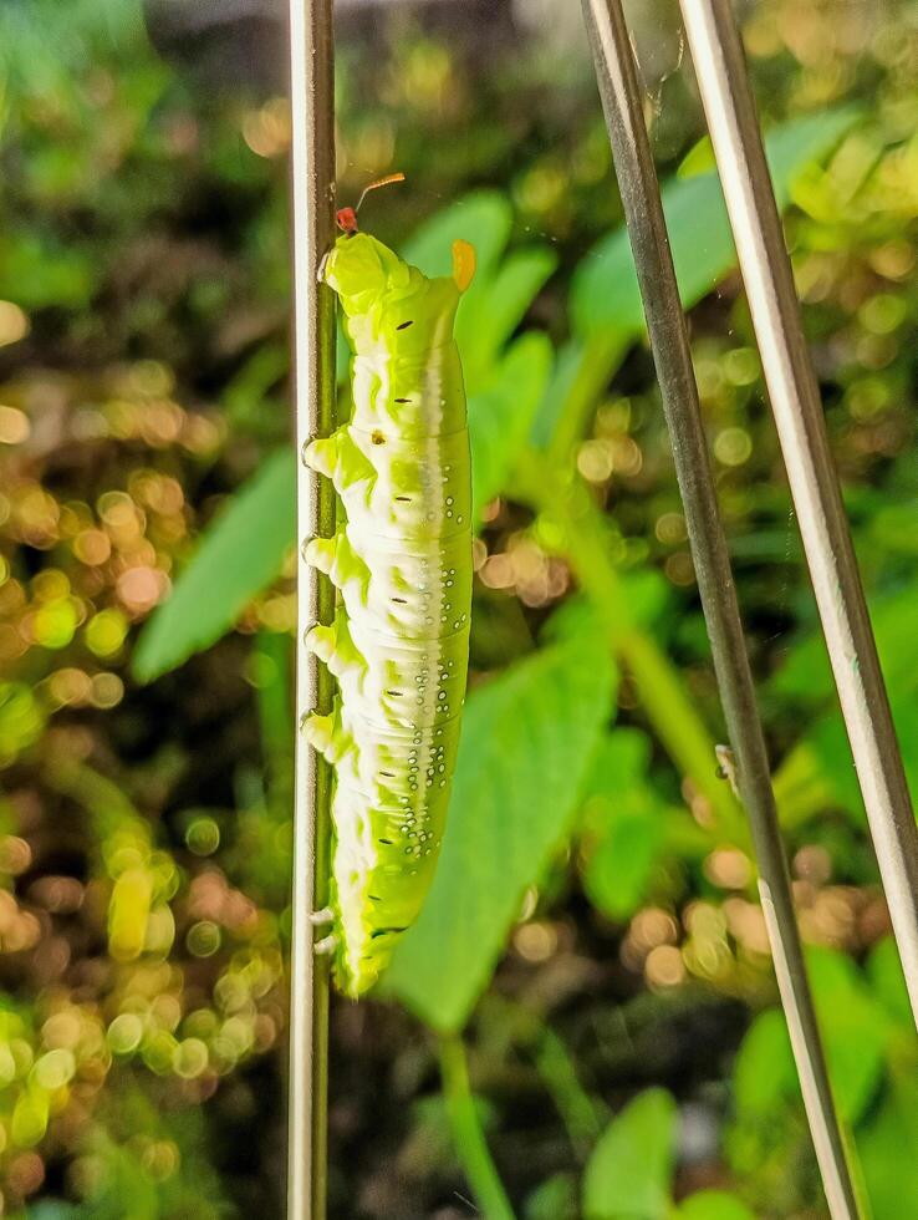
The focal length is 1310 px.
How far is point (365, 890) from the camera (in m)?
0.13
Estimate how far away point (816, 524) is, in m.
0.08
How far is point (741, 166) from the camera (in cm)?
7.9
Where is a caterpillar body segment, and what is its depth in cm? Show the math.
Location: (391, 599)
Opposite edges: (360, 991), (403, 263)
Span in pixels = sqrt((403 - 360)^2 + (991 - 263)^2) = 729 px
True span ≈ 6.4 cm
Distance = focal length * true span / span in pixels = 1310 * 6.4 / 729 = 11.5 cm
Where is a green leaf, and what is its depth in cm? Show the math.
Location: (501, 821)
Opposite edges: (423, 1018), (591, 634)
Span in pixels = sqrt((591 - 423)^2 + (1018 - 634)^2) = 419 px
True span ≈ 5.2 cm
Distance = focal length * true span / span in pixels = 1310 * 5.2 / 419 = 16.3 cm
